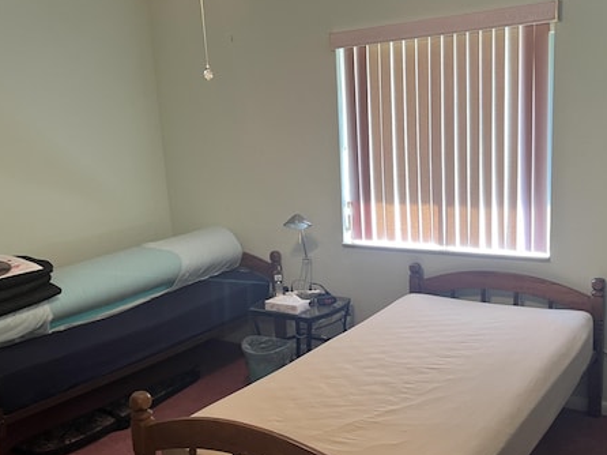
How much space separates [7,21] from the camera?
3.82 m

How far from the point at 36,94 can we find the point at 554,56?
2762 millimetres

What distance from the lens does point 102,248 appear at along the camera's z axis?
171 inches

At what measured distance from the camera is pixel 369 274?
3.98 metres

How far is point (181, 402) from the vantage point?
3749 mm

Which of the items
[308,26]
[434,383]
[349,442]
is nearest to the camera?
[349,442]

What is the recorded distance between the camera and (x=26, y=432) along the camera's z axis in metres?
3.14

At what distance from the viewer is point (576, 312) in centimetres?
318

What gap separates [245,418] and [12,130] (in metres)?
2.41

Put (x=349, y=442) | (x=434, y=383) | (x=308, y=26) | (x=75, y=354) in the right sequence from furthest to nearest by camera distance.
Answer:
(x=308, y=26) > (x=75, y=354) > (x=434, y=383) > (x=349, y=442)

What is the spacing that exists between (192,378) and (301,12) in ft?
7.16

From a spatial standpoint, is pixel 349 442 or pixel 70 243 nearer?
pixel 349 442

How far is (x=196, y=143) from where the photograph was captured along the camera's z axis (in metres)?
4.55

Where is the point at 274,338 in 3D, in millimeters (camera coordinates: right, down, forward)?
(-169, 644, 3976)

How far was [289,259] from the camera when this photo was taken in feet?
14.1

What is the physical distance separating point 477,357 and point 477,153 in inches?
47.5

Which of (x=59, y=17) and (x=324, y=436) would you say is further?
(x=59, y=17)

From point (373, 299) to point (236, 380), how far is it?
3.09ft

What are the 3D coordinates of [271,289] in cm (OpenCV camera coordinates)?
(-20, 39, 437)

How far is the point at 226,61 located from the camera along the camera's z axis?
4306mm

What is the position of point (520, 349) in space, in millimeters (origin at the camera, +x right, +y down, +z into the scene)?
(880, 494, 2756)

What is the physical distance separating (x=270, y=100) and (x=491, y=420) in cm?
256

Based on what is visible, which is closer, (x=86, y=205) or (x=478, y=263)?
(x=478, y=263)
